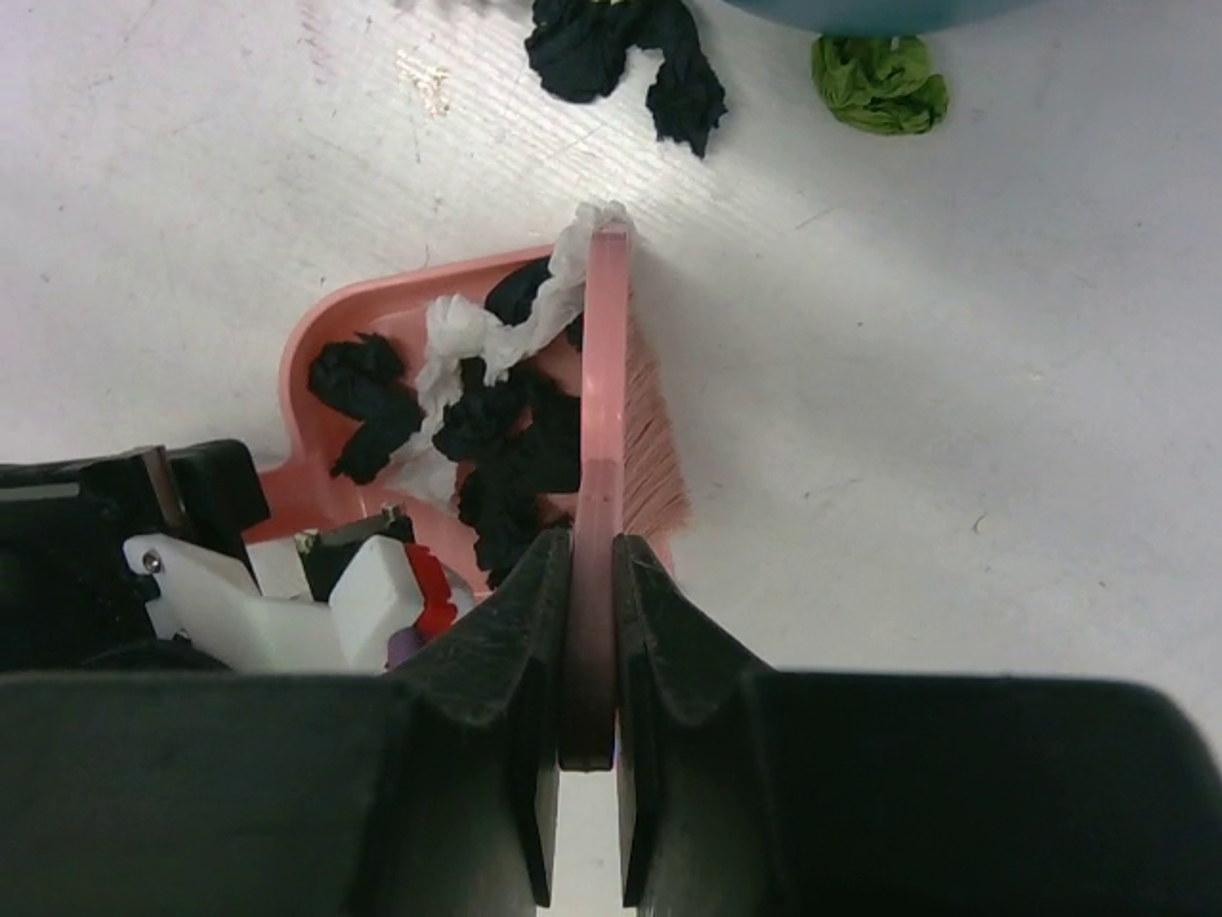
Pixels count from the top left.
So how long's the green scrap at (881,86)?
About 0.041 m, I think.

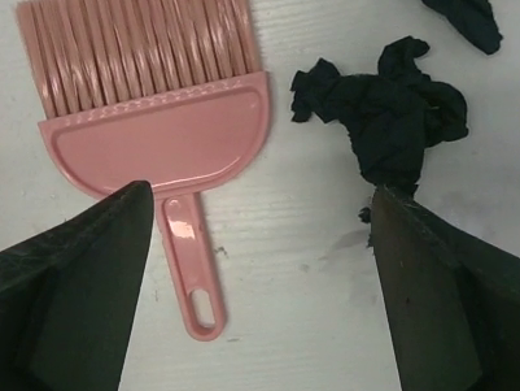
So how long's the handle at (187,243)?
About 0.079 m, I think.

